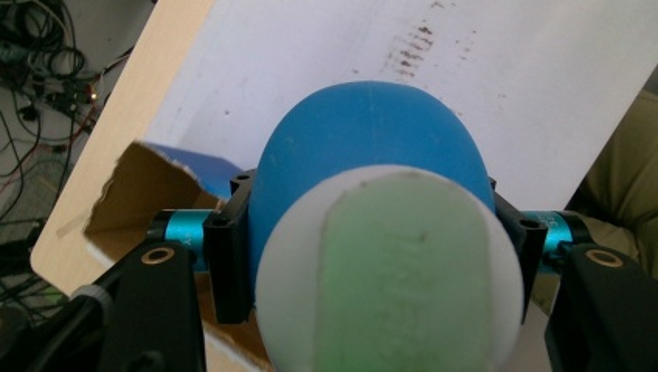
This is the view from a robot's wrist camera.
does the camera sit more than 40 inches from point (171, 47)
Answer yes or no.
no
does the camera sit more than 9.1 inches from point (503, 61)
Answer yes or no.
yes
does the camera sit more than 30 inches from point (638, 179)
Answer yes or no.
no
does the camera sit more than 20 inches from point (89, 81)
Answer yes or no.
yes
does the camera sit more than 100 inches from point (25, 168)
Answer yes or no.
no
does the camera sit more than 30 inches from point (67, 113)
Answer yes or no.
yes
